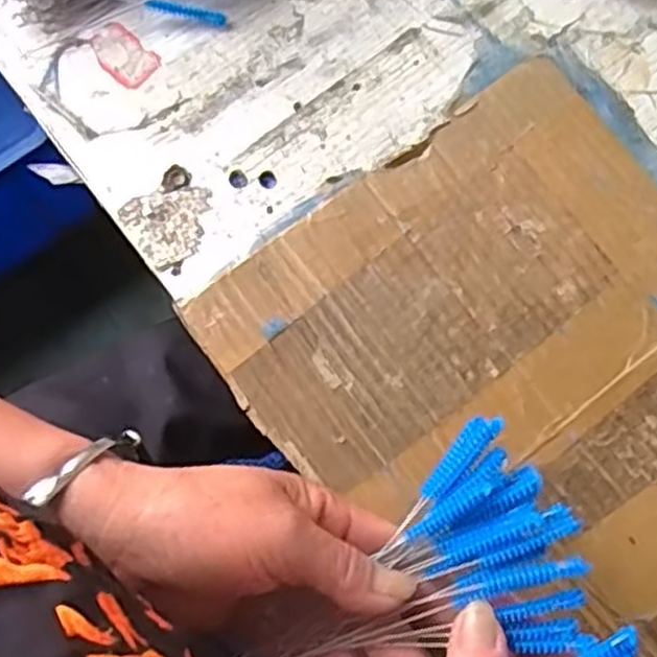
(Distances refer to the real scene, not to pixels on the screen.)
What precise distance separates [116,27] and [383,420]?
236 millimetres

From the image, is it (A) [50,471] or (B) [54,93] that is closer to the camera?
(A) [50,471]

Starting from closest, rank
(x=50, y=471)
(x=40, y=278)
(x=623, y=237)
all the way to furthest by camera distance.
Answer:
(x=50, y=471) < (x=623, y=237) < (x=40, y=278)

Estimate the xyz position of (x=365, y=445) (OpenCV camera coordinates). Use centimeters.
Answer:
(1.7, 5.2, 35.8)

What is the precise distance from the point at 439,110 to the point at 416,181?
0.131 feet

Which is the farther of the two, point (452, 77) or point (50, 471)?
point (452, 77)

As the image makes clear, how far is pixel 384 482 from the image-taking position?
13.97 inches

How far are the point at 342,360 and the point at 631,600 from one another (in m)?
0.16

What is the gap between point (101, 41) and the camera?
399 millimetres

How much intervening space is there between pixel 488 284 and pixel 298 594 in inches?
6.40

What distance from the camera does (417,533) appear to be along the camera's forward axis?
31.5 cm

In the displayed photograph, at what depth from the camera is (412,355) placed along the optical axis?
14.46 inches

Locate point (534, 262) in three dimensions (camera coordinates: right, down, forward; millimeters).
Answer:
(98, -31, 375)

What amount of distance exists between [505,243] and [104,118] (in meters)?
0.20

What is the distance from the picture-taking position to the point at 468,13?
0.40 meters

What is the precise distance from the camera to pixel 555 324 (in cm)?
36.8

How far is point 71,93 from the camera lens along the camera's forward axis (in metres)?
0.39

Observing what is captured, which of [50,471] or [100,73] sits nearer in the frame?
[50,471]

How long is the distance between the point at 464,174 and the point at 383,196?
4.1 centimetres

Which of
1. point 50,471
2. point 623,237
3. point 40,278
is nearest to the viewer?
point 50,471

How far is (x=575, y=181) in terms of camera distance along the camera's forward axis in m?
0.38

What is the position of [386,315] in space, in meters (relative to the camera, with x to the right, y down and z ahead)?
(0.028, -0.006, 0.371)

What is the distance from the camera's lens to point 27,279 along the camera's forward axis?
1.00 meters
